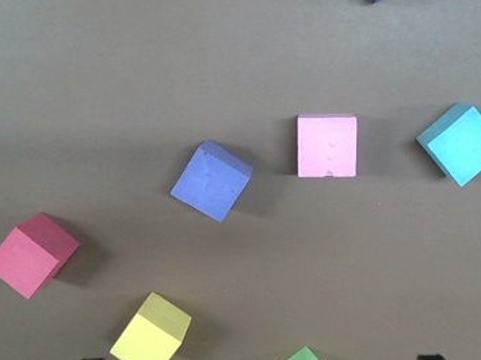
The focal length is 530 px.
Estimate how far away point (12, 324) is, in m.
0.642
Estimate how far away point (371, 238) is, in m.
0.614
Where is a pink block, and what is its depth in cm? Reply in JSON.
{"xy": [327, 145], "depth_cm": 53.5}
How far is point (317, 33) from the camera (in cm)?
57.0
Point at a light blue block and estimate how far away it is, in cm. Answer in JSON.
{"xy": [462, 144], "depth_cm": 53.1}
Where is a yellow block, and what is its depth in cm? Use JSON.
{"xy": [151, 334], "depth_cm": 57.6}
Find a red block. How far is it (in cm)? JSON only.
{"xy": [31, 252], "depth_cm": 55.6}
